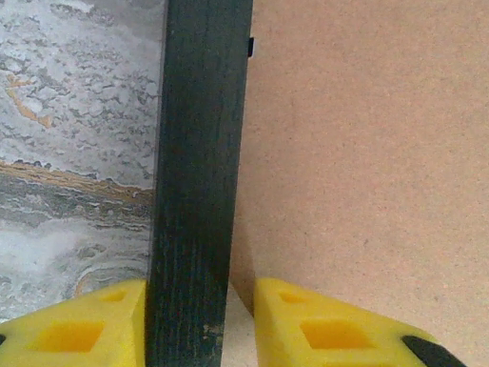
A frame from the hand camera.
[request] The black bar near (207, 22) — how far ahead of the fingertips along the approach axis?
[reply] About 13 mm along the axis.
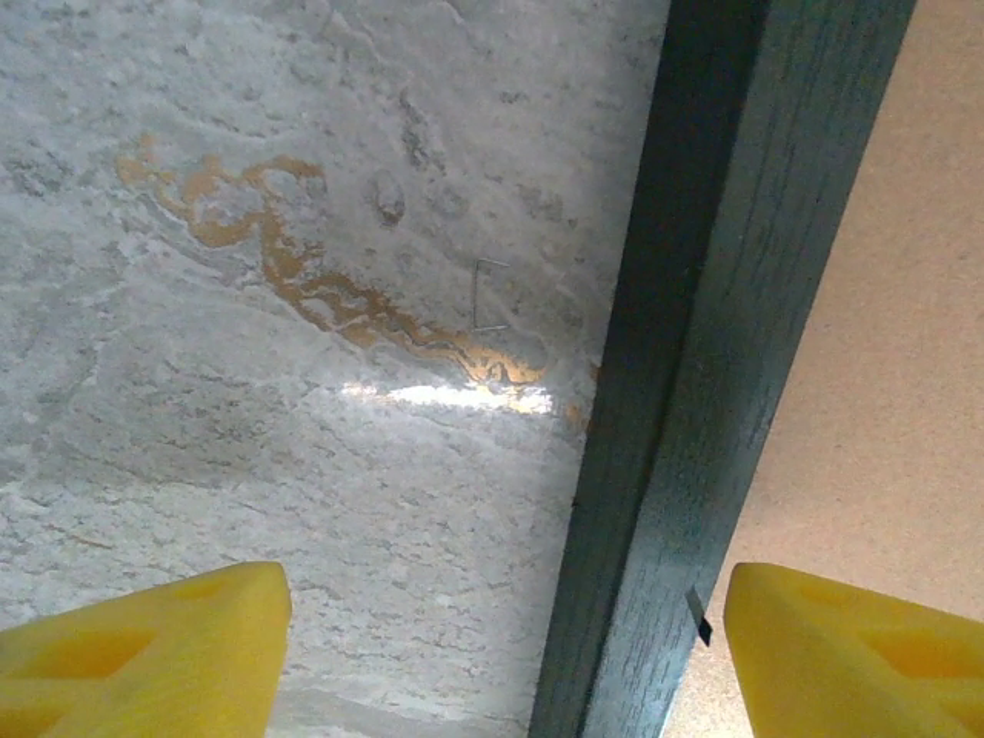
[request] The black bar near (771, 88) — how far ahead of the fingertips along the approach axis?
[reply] About 10 mm along the axis.
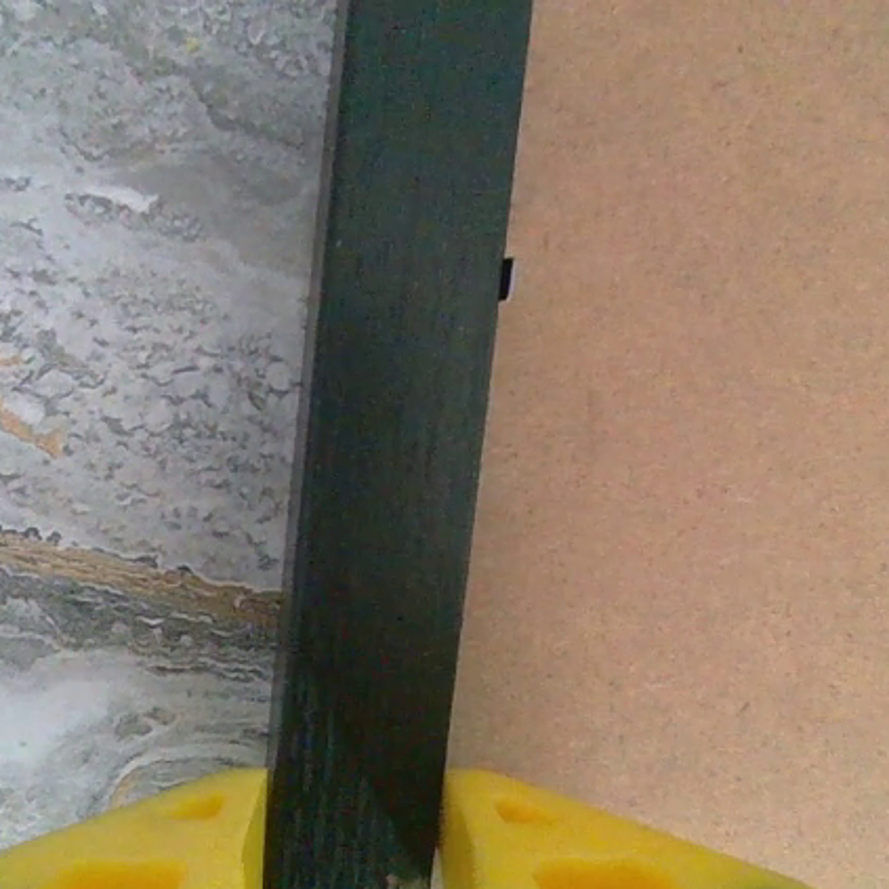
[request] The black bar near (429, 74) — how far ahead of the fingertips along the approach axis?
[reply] About 18 mm along the axis.
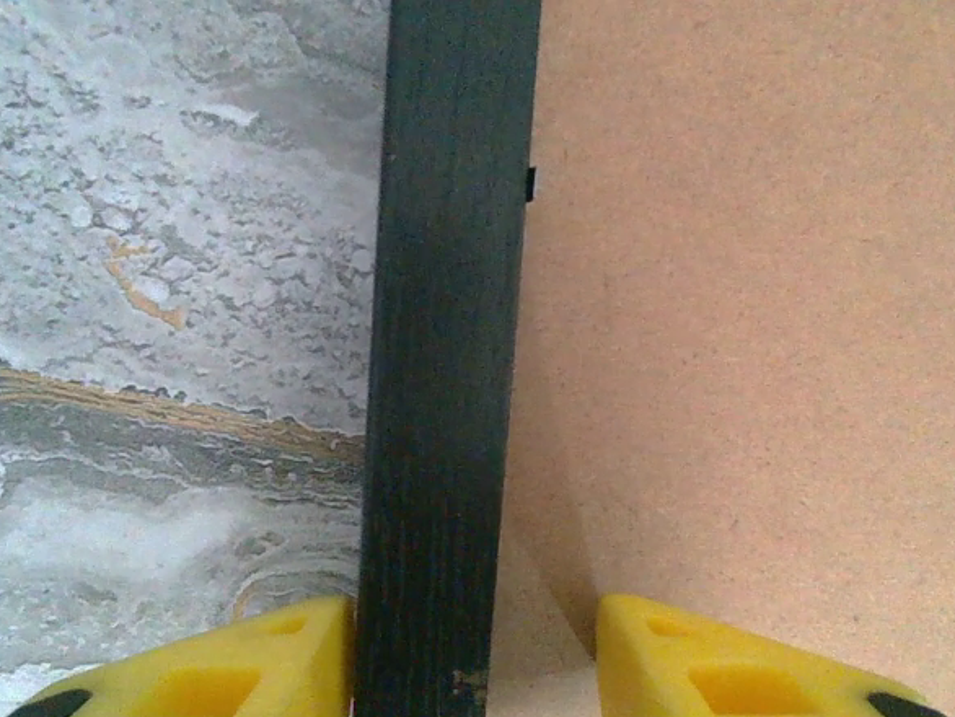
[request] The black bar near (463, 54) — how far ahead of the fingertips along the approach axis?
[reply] About 18 mm along the axis.
